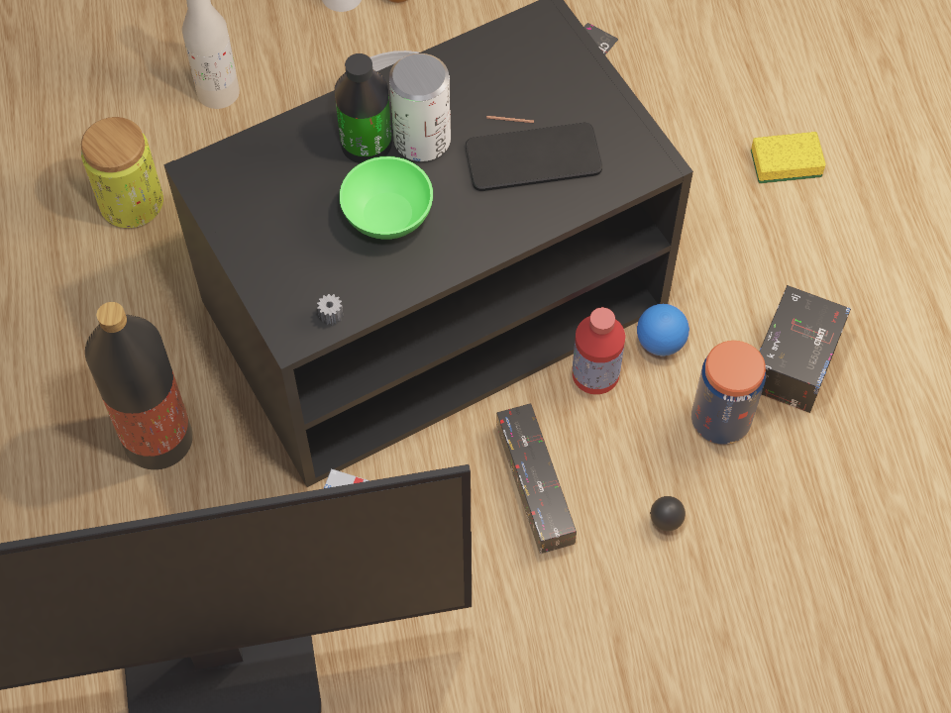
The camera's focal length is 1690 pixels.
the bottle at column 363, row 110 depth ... 1.86 metres
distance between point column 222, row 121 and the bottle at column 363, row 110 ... 0.55 metres
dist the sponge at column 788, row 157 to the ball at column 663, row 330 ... 0.34 metres
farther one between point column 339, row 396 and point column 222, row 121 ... Point column 222, row 121
